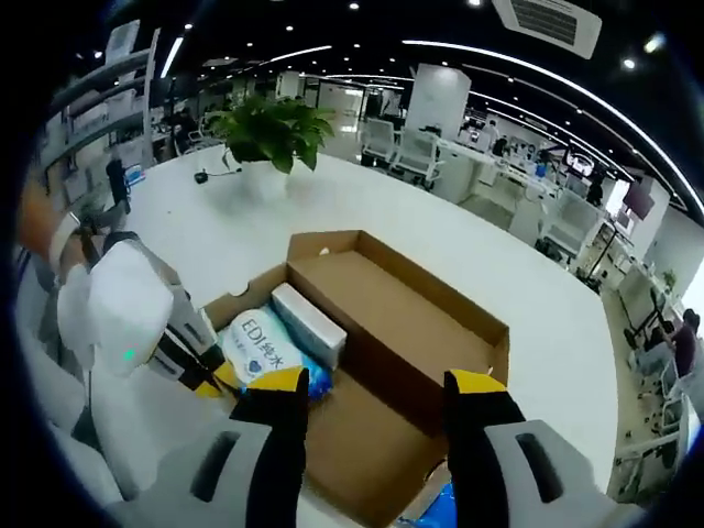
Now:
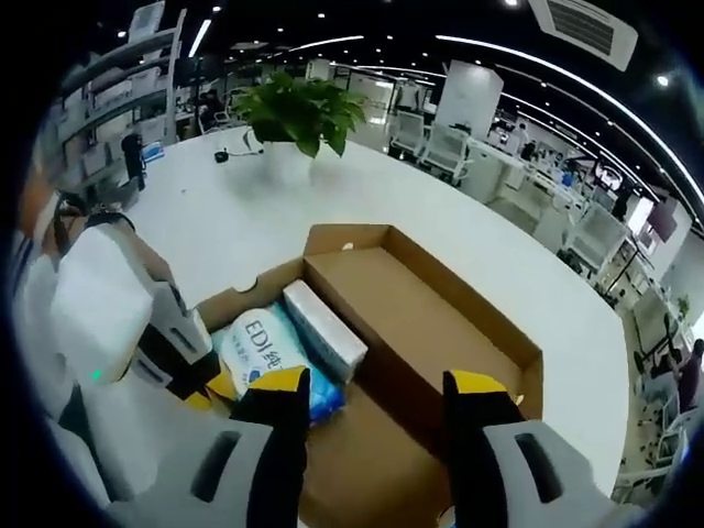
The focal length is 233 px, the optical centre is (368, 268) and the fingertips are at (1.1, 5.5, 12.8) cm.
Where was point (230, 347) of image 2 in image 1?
[230, 343]
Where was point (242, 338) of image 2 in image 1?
[240, 335]
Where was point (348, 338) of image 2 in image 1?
[332, 329]
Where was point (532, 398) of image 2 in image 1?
[500, 367]
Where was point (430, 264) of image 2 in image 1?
[399, 262]
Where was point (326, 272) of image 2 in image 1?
[307, 274]
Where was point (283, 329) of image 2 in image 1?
[274, 324]
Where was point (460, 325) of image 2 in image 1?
[431, 312]
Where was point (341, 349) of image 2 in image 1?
[327, 339]
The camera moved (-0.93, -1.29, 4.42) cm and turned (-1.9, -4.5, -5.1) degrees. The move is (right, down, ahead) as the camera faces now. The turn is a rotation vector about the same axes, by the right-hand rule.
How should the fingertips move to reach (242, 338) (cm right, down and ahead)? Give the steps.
In image 1: (240, 335)
Lens distortion: significant, but it mostly cancels in the depth
With the camera's turn undone = (240, 335) rotated by (1.9, 4.5, 5.1) degrees = (259, 314)
Disparity in y = 314 - 338 = -24 px
Pixels from centre = 314 - 268 = 46 px
Depth = (focal length · move down - pixels from centre · move ahead) / disparity = (233 · (-1.29) - 46 · 4.42) / (-24) = (-300.57 - 203.32) / (-24) = -503.89 / (-24) = 21.0 cm
Right of the camera ≈ -13.2 cm
Down from the camera ≈ 7.3 cm
From the fingertips = (right, down, depth) - fingertips = (-13.2, 7.3, 21.0) - (1.1, 5.5, 12.8) = (-14.3, 1.8, 8.2) cm
If I closed now, would that point be between the fingertips? no
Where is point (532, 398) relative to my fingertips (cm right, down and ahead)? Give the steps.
In image 1: (500, 367)
Lens distortion: too large to triangulate
Depth by eye ≈ 16.5 cm
Right of the camera ≈ 16.7 cm
Down from the camera ≈ 13.3 cm
From the fingertips = (right, down, depth) - fingertips = (16.7, 13.3, 16.5) - (1.1, 5.5, 12.8) = (15.6, 7.8, 3.7) cm
If I closed now, would that point be between the fingertips? no
